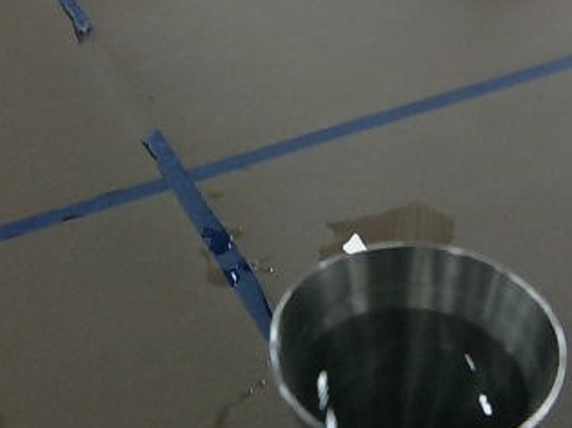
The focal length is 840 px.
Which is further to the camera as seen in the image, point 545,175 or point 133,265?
point 545,175

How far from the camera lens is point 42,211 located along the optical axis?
384mm

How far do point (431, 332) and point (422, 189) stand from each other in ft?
0.801

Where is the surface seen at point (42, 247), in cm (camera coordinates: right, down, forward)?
(-10.1, 1.4, 36.2)

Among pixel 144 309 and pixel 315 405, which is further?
pixel 144 309

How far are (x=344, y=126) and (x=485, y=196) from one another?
0.090 metres

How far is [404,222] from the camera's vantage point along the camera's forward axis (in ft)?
1.198

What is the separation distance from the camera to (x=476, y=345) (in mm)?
141

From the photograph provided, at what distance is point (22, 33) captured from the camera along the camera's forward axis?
53.7 cm

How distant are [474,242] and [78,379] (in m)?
0.165

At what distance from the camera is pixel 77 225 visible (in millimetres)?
374

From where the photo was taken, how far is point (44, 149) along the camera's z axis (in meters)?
0.425

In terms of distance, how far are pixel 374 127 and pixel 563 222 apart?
0.113m

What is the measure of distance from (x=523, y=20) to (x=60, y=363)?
357 mm

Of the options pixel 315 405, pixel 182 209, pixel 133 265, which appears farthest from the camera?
pixel 182 209

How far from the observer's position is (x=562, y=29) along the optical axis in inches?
20.01

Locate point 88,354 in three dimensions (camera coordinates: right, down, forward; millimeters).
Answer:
(-71, 50, 311)

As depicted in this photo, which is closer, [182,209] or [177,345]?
[177,345]

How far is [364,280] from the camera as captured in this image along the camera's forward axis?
142mm

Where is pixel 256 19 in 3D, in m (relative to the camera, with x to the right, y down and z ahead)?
(-0.019, -0.126, 0.542)

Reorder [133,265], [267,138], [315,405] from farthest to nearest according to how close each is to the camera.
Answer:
[267,138], [133,265], [315,405]

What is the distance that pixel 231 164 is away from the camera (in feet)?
1.335

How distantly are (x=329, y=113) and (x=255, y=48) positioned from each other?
0.297 ft
